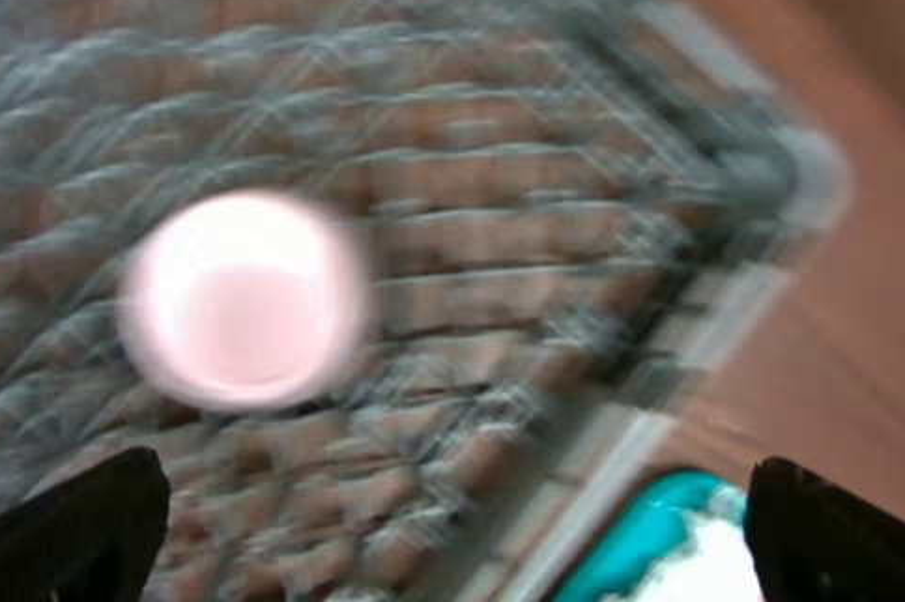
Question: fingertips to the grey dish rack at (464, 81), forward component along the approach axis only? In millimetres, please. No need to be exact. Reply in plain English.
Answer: The remaining forward travel before the fingers are even with the grey dish rack is 322 mm.

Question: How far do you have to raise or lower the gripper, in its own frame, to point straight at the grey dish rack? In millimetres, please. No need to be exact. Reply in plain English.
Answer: Seen from the wrist camera, the grey dish rack sits off the gripper axis vertically, at 10 mm up.

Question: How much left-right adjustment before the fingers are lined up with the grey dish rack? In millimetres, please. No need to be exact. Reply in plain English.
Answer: The side offset from the fingertips to the grey dish rack works out to 3 mm right.

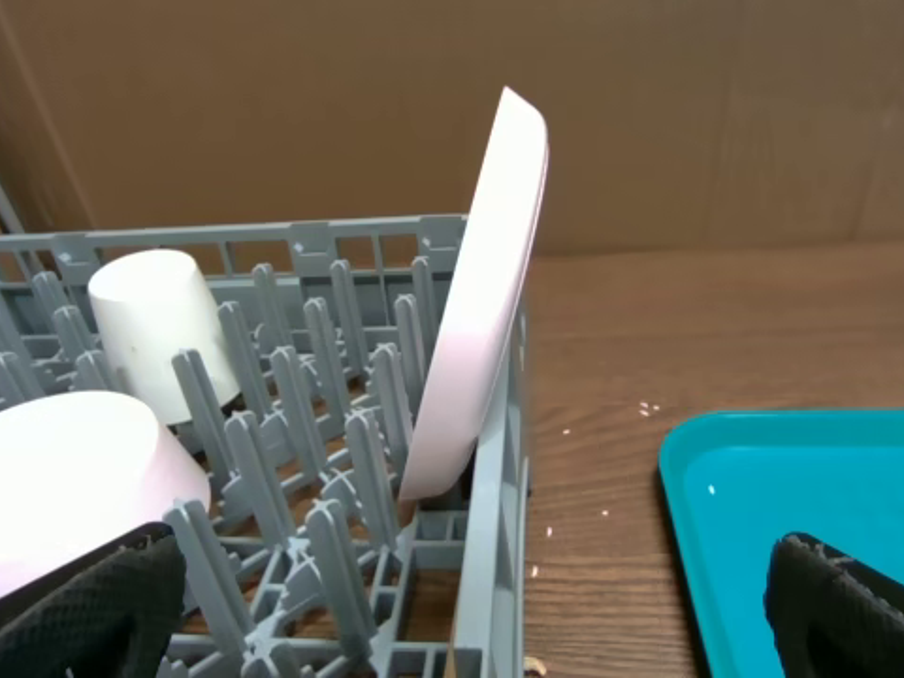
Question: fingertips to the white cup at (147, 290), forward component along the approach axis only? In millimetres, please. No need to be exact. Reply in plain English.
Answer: The remaining forward travel before the fingers are even with the white cup at (147, 290) is 243 mm.

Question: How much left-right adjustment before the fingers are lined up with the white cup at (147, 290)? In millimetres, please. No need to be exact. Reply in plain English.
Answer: The side offset from the fingertips to the white cup at (147, 290) works out to 182 mm left.

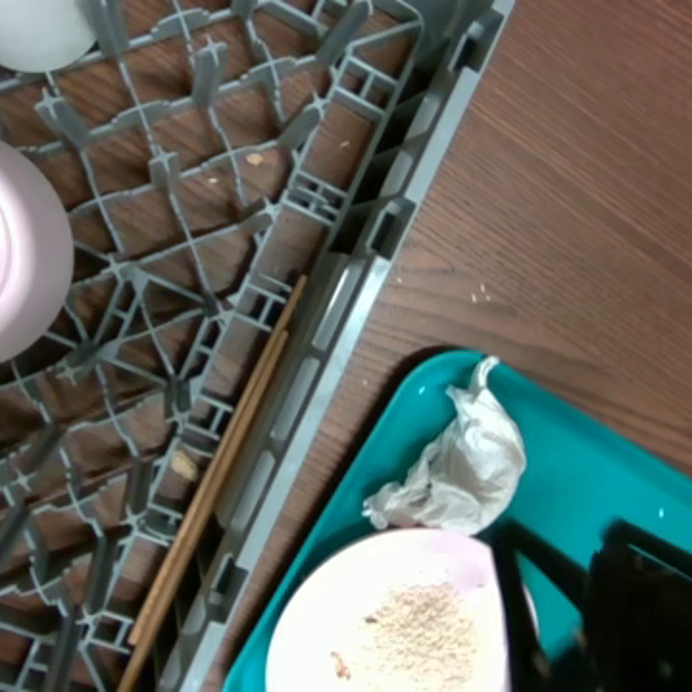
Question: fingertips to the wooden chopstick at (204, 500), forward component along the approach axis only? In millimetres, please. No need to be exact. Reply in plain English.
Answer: The remaining forward travel before the fingers are even with the wooden chopstick at (204, 500) is 226 mm.

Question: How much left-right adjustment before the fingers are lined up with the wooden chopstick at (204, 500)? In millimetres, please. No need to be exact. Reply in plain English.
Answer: The side offset from the fingertips to the wooden chopstick at (204, 500) works out to 51 mm left.

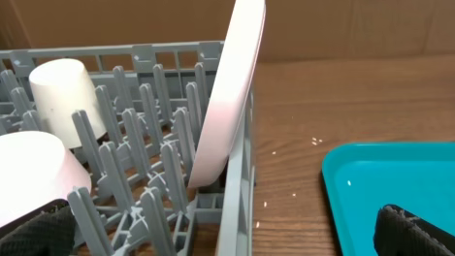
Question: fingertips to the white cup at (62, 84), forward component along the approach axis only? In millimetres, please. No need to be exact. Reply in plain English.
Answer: The remaining forward travel before the fingers are even with the white cup at (62, 84) is 241 mm.

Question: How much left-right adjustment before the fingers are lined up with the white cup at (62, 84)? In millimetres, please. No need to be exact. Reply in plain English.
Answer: The side offset from the fingertips to the white cup at (62, 84) works out to 175 mm left.

